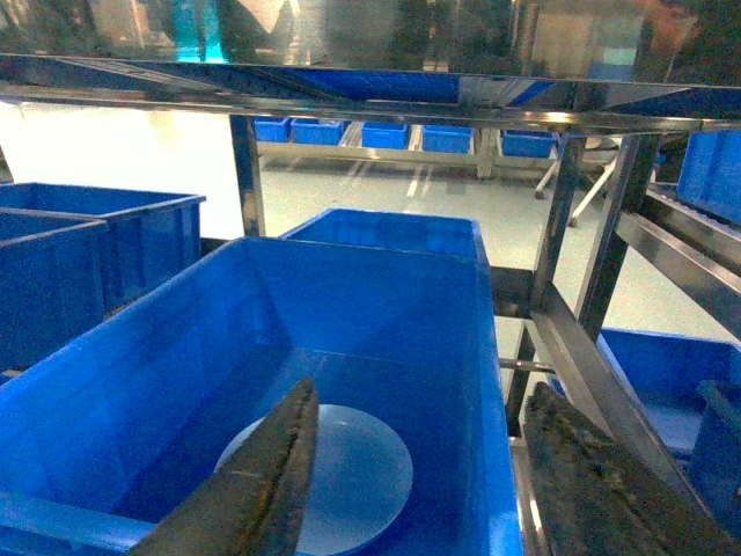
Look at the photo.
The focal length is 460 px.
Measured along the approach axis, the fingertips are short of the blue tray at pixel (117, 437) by twenty centimetres.
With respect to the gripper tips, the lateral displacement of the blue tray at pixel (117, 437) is twenty-four centimetres left.
